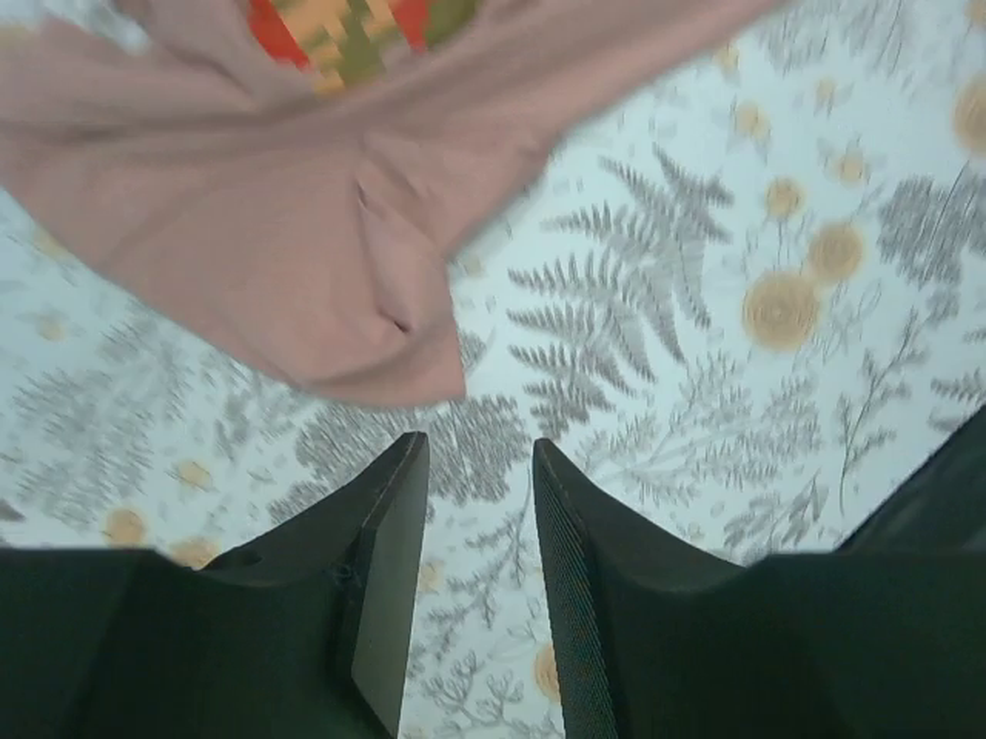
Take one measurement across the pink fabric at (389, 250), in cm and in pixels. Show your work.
True size ≈ 15.4 cm
Edge pixels: (389, 73), (389, 404)
Size in pixels = 404 - 73 = 331 px
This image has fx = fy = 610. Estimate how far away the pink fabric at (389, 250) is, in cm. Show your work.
Distance from the camera = focal length × true size / size in pixels = 610 × 15.4 / 331 = 28.4 cm
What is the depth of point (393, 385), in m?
0.297
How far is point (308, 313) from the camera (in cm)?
29.5
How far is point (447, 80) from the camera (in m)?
0.288
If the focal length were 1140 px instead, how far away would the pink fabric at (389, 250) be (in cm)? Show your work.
Distance from the camera = focal length × true size / size in pixels = 1140 × 15.4 / 331 = 53.0 cm
